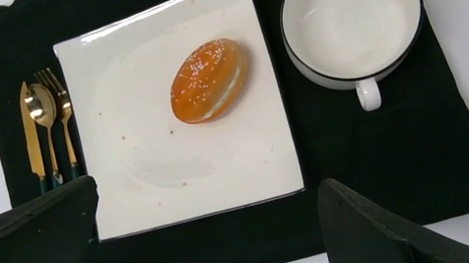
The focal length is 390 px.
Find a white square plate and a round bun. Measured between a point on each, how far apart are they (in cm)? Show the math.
White square plate: pixel (165, 171), depth ≈ 37.9 cm
Round bun: pixel (208, 83), depth ≈ 33.0 cm
Gap across the image ≈ 9.1 cm
Depth gap = 37.9 - 33.0 = 4.9 cm
Distance = √(gap across the image² + depth gap²) = √(9.1² + 4.9²) = 10.3 cm
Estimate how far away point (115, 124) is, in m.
0.396
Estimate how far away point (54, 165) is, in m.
0.418
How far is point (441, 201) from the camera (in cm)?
31.4
